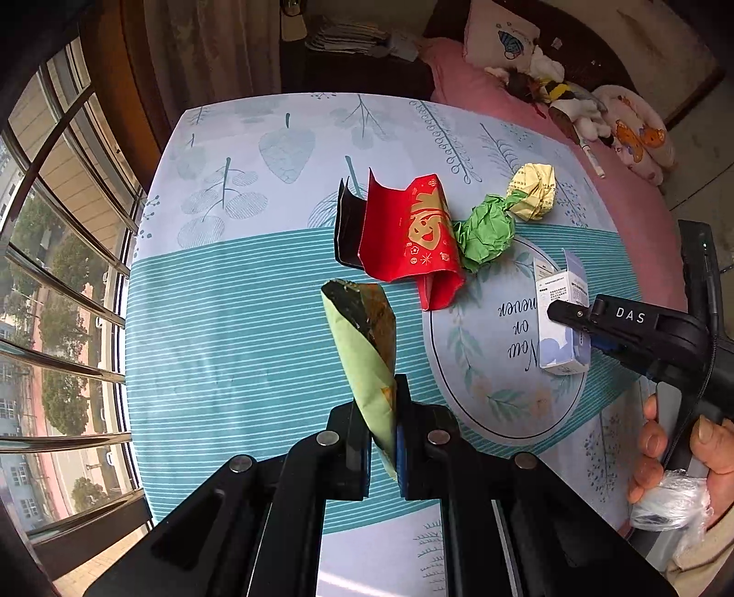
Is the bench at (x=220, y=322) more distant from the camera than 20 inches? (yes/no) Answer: no
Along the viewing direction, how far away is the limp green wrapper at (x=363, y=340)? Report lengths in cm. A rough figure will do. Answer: About 8 centimetres from the camera.
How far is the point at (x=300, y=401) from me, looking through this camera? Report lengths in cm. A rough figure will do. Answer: I'd say 18 centimetres.
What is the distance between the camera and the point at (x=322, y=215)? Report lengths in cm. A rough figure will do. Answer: 22 centimetres or so.
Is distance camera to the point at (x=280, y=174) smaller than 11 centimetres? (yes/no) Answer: no
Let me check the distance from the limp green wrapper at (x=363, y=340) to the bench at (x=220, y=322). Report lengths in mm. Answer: Estimated: 149 millimetres.
